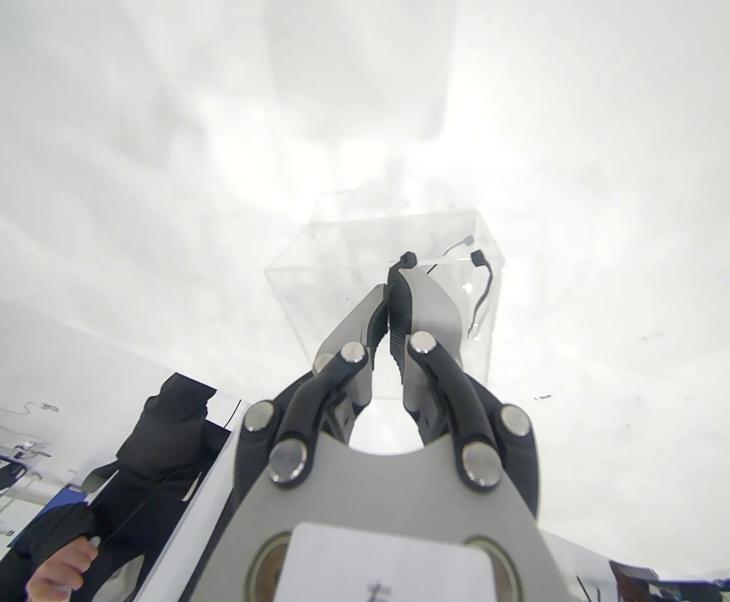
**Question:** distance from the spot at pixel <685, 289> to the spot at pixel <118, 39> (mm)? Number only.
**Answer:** 283

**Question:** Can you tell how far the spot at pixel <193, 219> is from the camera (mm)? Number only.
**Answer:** 144

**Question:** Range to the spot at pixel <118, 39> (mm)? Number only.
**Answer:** 100

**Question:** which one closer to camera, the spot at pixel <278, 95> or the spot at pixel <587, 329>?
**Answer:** spot at pixel <278, 95>

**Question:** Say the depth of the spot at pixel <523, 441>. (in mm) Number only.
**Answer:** 65

